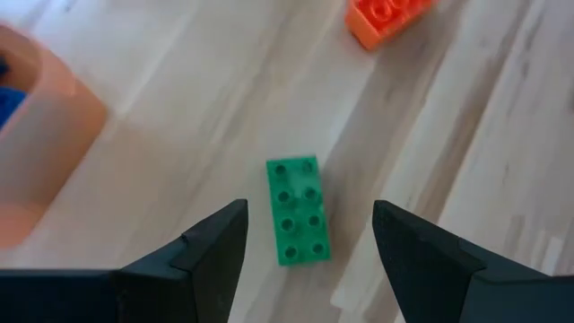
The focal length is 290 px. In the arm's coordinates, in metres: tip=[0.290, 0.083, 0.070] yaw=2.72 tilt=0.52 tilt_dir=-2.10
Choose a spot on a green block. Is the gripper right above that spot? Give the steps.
Green block: pixel (300, 220)
Where the gripper would land: (300, 214)
Offset right in the image ≈ 0.000 m
Offset up in the image ≈ -0.003 m
Image right, in the arm's axes = (cos(yaw), sin(yaw)) = (cos(2.72), sin(2.72)) = (-0.912, 0.409)
Image up, in the arm's axes = (-sin(yaw), cos(yaw)) = (-0.409, -0.912)
Move = offset right × image right + offset up × image up = 0.000 × (-0.912, 0.409) + (-0.003) × (-0.409, -0.912) = (0.001, 0.003) m
Goal = tip + move = (0.290, 0.083) + (0.001, 0.003) = (0.291, 0.086) m
Distance to move = √(0.001² + 0.003²) = 0.003 m
Lined up (within 0.02 m)? 0.003 < 0.02, so yes
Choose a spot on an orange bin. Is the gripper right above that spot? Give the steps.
Orange bin: pixel (50, 129)
Where the gripper would land: (300, 214)
Offset right in the image ≈ -0.130 m
Offset up in the image ≈ 0.043 m
Image right, in the arm's axes = (cos(yaw), sin(yaw)) = (cos(2.72), sin(2.72)) = (-0.912, 0.409)
Image up, in the arm's axes = (-sin(yaw), cos(yaw)) = (-0.409, -0.912)
Move = offset right × image right + offset up × image up = -0.130 × (-0.912, 0.409) + 0.043 × (-0.409, -0.912) = (0.101, -0.092) m
Goal = tip + move = (0.290, 0.083) + (0.101, -0.092) = (0.391, -0.009) m
Distance to move = √(0.101² + (-0.092)²) = 0.137 m
Lined up (within 0.02 m)? 0.137 ≥ 0.02, so no
